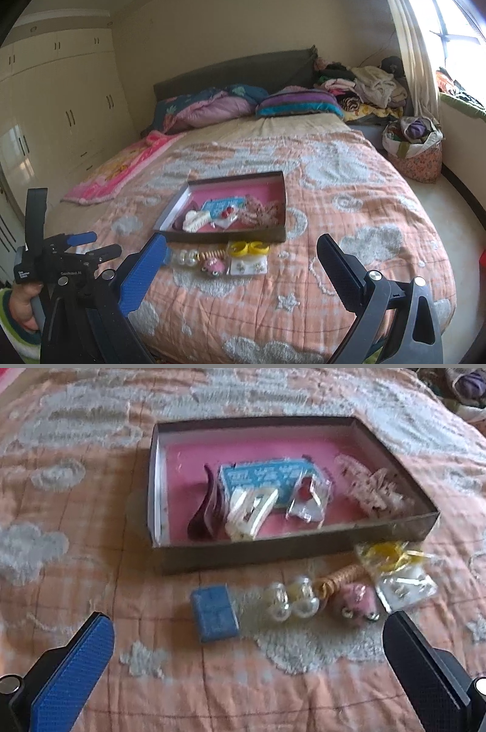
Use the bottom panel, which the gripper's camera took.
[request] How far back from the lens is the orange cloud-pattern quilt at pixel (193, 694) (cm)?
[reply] 22.4
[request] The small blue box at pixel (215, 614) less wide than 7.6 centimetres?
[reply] yes
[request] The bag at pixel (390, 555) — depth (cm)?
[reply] 29.8
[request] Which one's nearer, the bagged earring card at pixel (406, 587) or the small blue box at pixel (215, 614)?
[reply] small blue box
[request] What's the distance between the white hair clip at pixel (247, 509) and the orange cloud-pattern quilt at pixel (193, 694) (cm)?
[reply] 17.8
